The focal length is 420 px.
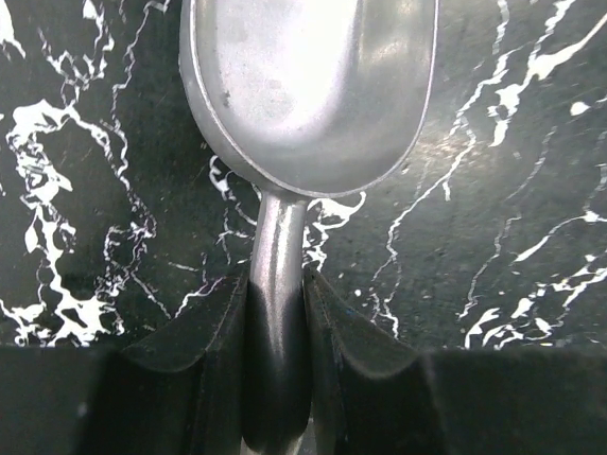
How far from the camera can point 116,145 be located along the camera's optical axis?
0.616 ft

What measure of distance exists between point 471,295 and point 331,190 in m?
0.149

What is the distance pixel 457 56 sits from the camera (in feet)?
0.562

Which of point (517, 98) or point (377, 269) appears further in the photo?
point (377, 269)

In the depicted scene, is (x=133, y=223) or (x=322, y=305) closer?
(x=322, y=305)

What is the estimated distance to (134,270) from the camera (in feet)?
0.731

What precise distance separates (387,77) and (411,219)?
0.088 m

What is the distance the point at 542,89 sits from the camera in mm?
179

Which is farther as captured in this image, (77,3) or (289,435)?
(77,3)

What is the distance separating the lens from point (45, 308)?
0.775ft

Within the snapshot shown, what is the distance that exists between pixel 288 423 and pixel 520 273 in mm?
169

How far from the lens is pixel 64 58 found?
0.169 m

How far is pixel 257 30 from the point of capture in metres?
0.125

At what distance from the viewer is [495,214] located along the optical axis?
20.8cm

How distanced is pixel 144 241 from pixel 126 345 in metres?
0.079

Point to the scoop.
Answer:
[307,75]

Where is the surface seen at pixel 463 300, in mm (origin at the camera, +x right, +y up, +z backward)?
(89, -41, -235)

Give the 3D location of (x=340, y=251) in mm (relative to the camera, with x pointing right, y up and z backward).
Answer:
(19, -13, -218)
